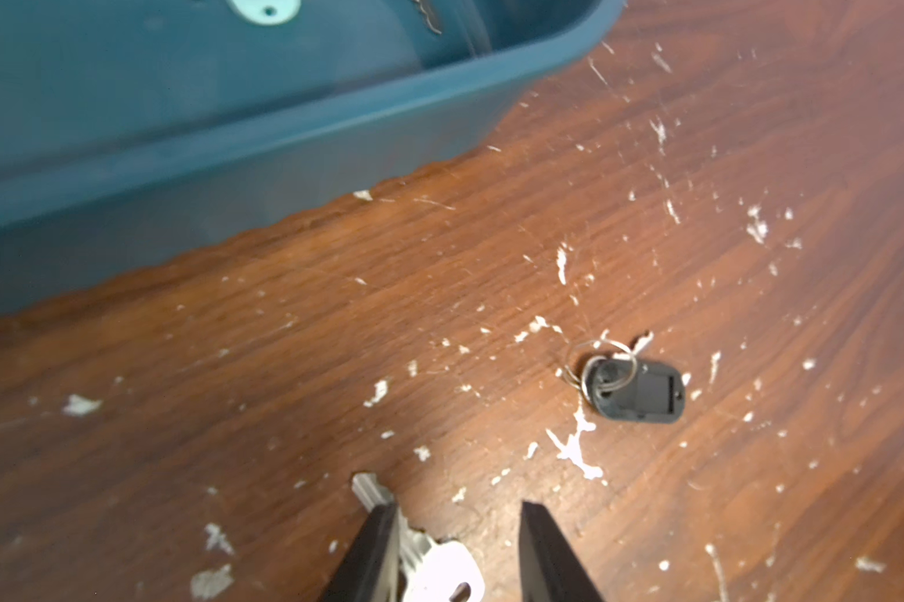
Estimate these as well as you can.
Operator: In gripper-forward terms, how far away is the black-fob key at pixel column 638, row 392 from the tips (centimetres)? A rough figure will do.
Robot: 6 centimetres.
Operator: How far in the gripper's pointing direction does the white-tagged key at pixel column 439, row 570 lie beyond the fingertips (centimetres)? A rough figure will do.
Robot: 1 centimetre.
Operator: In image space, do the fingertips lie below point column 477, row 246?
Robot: Yes.
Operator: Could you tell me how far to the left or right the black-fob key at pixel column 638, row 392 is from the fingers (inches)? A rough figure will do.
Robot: 3 inches right.
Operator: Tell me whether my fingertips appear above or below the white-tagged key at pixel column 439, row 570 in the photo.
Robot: The fingertips appear above the white-tagged key at pixel column 439, row 570 in the photo.
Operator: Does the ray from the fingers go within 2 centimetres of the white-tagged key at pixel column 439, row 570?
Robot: No.
